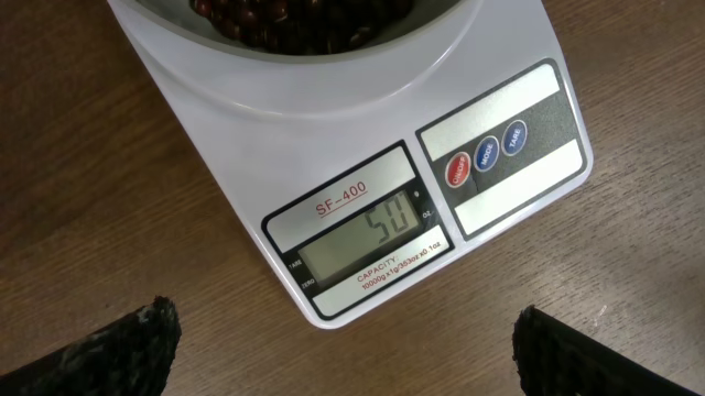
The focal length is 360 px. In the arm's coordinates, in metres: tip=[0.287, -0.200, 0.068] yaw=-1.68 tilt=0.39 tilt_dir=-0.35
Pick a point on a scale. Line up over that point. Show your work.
Scale: at (388, 149)
Where the gripper would land: (337, 266)
Gap right in the image: about 0.021 m
Gap up in the image: about 0.051 m
Image right, in the arm's axes = (cos(yaw), sin(yaw)) = (cos(-1.68), sin(-1.68)) = (-0.109, -0.994)
Image up, in the arm's axes = (-sin(yaw), cos(yaw)) = (0.994, -0.109)
Move = gap right * image right + gap up * image up = 0.021 * (-0.109, -0.994) + 0.051 * (0.994, -0.109) = (0.048, -0.026) m
Goal = tip + move = (0.287, -0.200) + (0.048, -0.026) = (0.335, -0.226) m
Length of the move = sqrt(0.048^2 + (-0.026)^2) = 0.055 m
Lined up already (within 0.02 m)? 0.055 >= 0.02, so no
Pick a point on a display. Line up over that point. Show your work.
Display: at (388, 221)
Where the gripper would land: (337, 266)
Gap right in the image: about 0.022 m
Gap up in the image: about 0.020 m
Image right, in the arm's axes = (cos(yaw), sin(yaw)) = (cos(-1.68), sin(-1.68)) = (-0.109, -0.994)
Image up, in the arm's axes = (-sin(yaw), cos(yaw)) = (0.994, -0.109)
Move = gap right * image right + gap up * image up = 0.022 * (-0.109, -0.994) + 0.020 * (0.994, -0.109) = (0.017, -0.024) m
Goal = tip + move = (0.287, -0.200) + (0.017, -0.024) = (0.304, -0.224) m
Length of the move = sqrt(0.017^2 + (-0.024)^2) = 0.029 m
Lined up already (within 0.02 m)? 0.029 >= 0.02, so no
